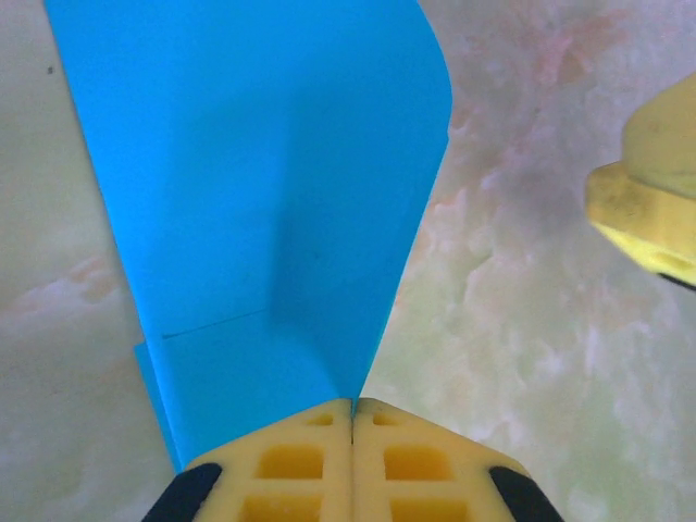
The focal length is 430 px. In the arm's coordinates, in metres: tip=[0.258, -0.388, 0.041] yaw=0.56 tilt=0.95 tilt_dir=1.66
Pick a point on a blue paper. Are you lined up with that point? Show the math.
Blue paper: at (266, 135)
Going straight down, the gripper lands at: (316, 393)
Gap right in the image ≈ -0.018 m
Gap up in the image ≈ 0.069 m
Image right, in the arm's axes = (cos(yaw), sin(yaw)) = (cos(0.56), sin(0.56)) = (0.847, 0.531)
Image up, in the arm's axes = (-sin(yaw), cos(yaw)) = (-0.531, 0.847)
Move = gap right × image right + gap up × image up = -0.018 × (0.847, 0.531) + 0.069 × (-0.531, 0.847) = (-0.052, 0.049) m
Target = tip + move = (0.258, -0.388) + (-0.052, 0.049) = (0.206, -0.339) m
Distance to move = √((-0.052)² + 0.049²) = 0.071 m
Lined up (within 0.02 m)? 0.071 ≥ 0.02, so no
